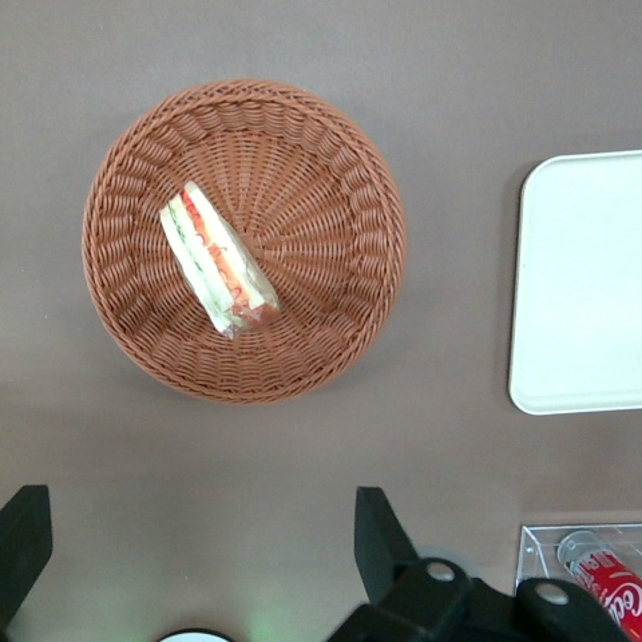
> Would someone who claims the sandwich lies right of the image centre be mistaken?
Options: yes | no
yes
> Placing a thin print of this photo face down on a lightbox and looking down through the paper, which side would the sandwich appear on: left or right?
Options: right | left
right
